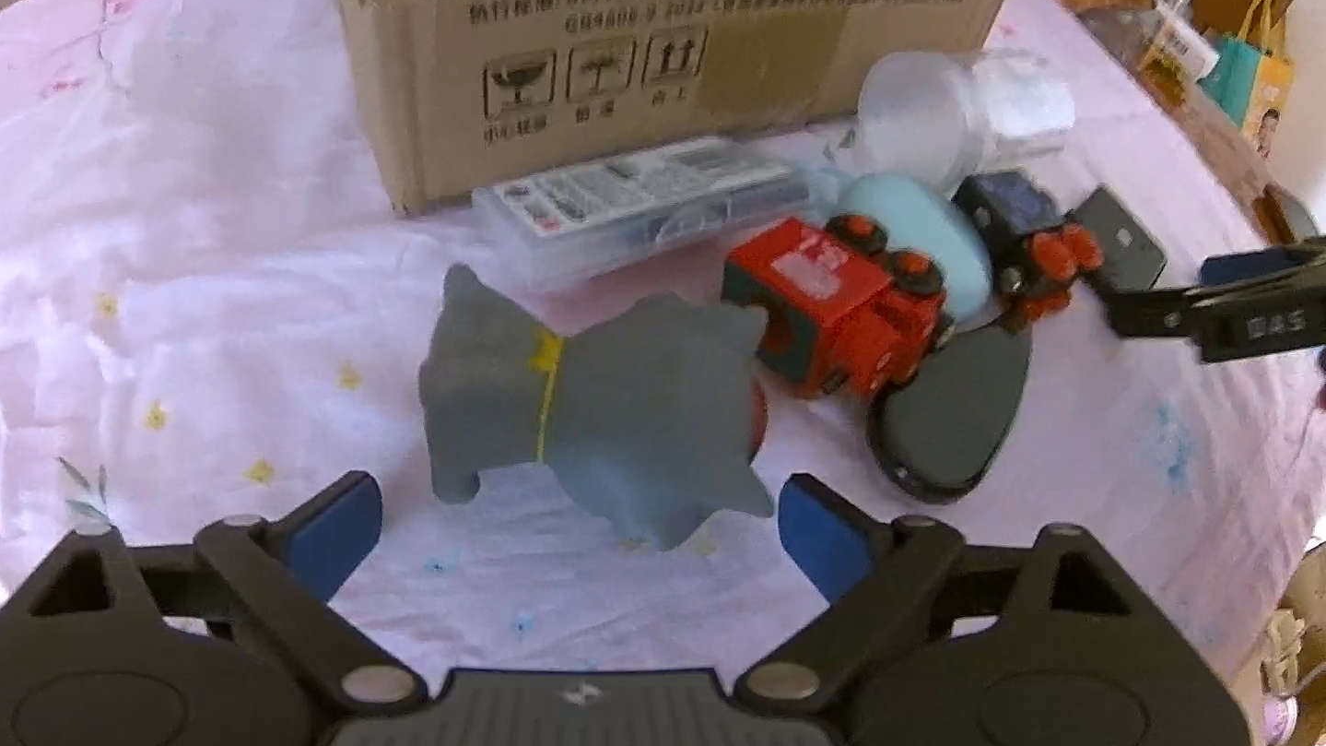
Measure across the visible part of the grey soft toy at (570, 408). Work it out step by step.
True size ~ 6.9 cm
Opposite edges: (419, 388), (761, 434)
Size in the image = sqrt((761 - 419)**2 + (434 - 388)**2) = 345 px
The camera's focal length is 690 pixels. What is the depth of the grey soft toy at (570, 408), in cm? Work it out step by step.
Distance from the camera = focal length * true size / size in the image = 690 * 6.9 / 345 = 13.8 cm
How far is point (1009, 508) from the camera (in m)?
0.168
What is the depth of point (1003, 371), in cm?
18.3
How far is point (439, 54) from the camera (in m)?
0.158
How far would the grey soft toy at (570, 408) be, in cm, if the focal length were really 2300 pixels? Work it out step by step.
Distance from the camera = focal length * true size / size in the image = 2300 * 6.9 / 345 = 46.0 cm
